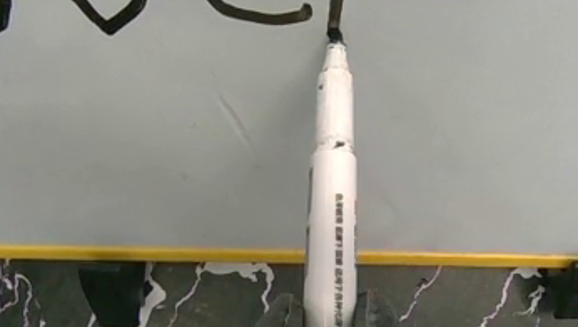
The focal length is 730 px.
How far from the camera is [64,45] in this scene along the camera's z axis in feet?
0.581

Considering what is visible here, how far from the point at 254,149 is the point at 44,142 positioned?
5.6 cm

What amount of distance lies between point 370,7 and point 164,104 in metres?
0.059

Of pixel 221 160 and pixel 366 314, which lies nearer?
pixel 366 314

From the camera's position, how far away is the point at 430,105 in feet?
0.607

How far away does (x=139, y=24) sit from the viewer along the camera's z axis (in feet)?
0.561

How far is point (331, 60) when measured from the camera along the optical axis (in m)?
0.161

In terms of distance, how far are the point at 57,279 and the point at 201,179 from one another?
87 mm

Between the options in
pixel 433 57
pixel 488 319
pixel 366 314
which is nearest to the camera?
pixel 366 314

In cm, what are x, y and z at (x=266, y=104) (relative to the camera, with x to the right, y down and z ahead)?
(-0.5, -1.5, 18.8)

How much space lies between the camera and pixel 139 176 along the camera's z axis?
0.211 m

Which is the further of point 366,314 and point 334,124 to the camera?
point 334,124

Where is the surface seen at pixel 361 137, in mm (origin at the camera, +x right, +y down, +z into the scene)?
(20, -7, 195)

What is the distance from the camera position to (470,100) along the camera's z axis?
18.3 centimetres

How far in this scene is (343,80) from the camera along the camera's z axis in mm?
158

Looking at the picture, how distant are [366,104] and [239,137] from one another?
0.117 ft

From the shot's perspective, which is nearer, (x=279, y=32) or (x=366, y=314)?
(x=366, y=314)

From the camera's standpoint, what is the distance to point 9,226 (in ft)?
0.751

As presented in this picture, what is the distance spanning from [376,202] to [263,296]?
70 millimetres

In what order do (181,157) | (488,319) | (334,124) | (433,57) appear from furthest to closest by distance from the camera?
(488,319) → (181,157) → (433,57) → (334,124)

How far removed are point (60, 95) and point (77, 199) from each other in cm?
4.1

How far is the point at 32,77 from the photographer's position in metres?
0.185

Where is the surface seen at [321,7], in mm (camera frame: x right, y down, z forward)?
(8, -34, 165)
